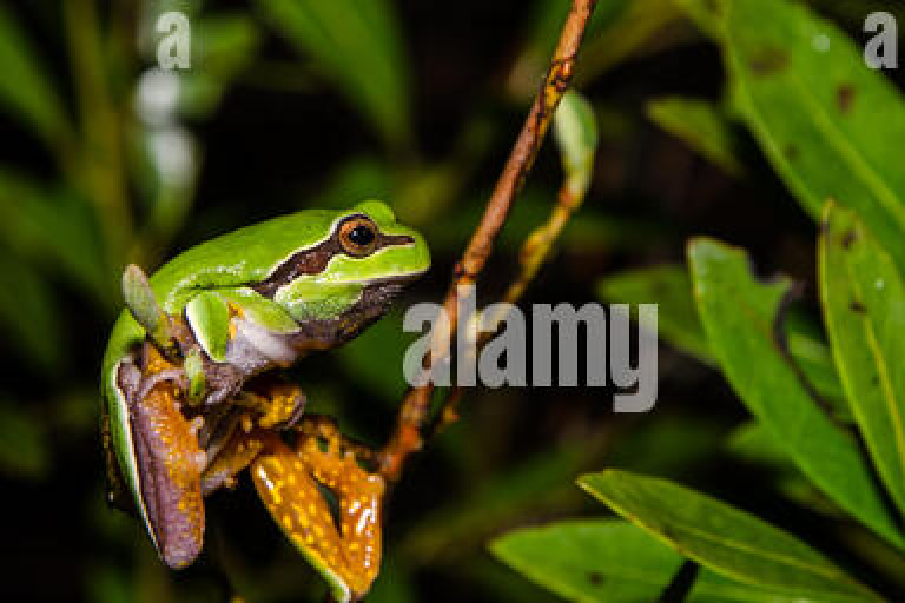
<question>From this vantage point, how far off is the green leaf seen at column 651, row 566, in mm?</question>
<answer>217</answer>
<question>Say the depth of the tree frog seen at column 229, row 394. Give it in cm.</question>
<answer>18.1</answer>
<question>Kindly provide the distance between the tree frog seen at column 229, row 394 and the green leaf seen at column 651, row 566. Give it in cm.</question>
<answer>6.0</answer>
